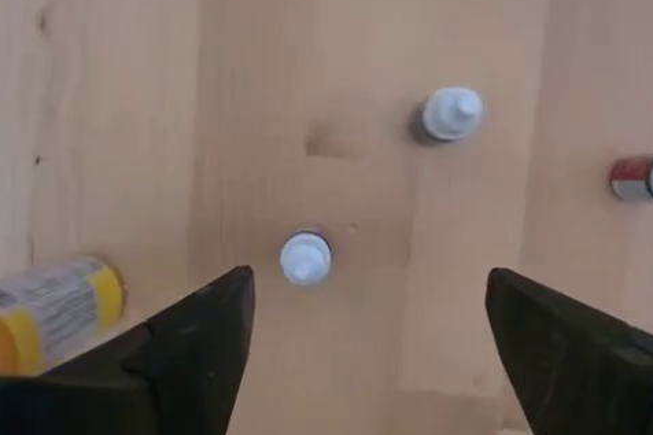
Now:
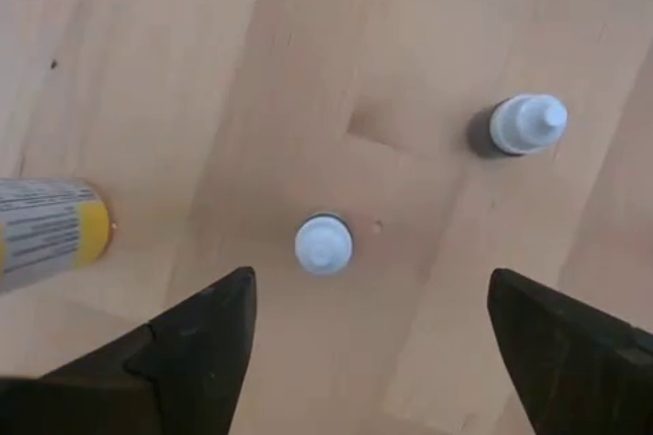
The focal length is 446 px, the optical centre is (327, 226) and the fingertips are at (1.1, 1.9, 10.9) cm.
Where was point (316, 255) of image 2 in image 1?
[301, 269]
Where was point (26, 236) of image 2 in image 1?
[54, 317]
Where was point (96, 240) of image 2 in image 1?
[112, 304]
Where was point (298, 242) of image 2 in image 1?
[283, 261]
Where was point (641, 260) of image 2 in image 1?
[588, 199]
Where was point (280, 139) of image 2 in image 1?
[248, 175]
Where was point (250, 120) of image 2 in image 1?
[218, 165]
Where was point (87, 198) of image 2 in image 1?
[96, 269]
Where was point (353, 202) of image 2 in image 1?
[325, 213]
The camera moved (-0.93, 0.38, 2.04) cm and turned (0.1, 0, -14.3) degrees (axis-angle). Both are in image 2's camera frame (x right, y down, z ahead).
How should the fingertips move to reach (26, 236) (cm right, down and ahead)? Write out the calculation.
Match in image 1: (54, 317)
Lens distortion: small
Corrected for the turn = (54, 317) rotated by (-0.1, 0, 14.3) degrees = (40, 248)
Disparity in x = 40 − 26 = 14 px
Pixels from centre = 40 − 327 = -287 px
Depth = (focal length × move right − pixels from centre × move ahead) ÷ disparity = (446 × (-0.93) − (-287) × 2.04) ÷ 14 = (-414.78 − (-585.48)) ÷ 14 = 170.7 ÷ 14 = 12.2 cm
Right of the camera = (x − centre x) × depth ÷ focal length = (26 − 327) × 12.2 ÷ 446 = -8.2 cm
Down from the camera = (y − centre y) × depth ÷ focal length = (236 − 226) × 12.2 ÷ 446 = 0.3 cm
Offset = (right, down, depth) − fingertips = (-8.2, 0.3, 12.2) − (1.1, 1.9, 10.9) = (-9.3, -1.6, 1.3) cm
Between the fingers? no
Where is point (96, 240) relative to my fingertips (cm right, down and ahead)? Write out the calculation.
Match in image 1: (112, 304)
Lens distortion: small
Corrected for the turn = (112, 304) rotated by (-0.1, 0, 14.3) degrees = (99, 249)
Disparity in y = 249 − 240 = 9 px, too small to triangulate
Depth ≈ 15.9 cm
Right of the camera = (x − centre x) × depth ÷ focal length = (96 − 327) × 15.9 ÷ 446 = -8.2 cm
Down from the camera = (y − centre y) × depth ÷ focal length = (240 − 226) × 15.9 ÷ 446 = 0.5 cm
Offset = (right, down, depth) − fingertips = (-8.2, 0.5, 15.9) − (1.1, 1.9, 10.9) = (-9.3, -1.4, 5.0) cm
Between the fingers? no
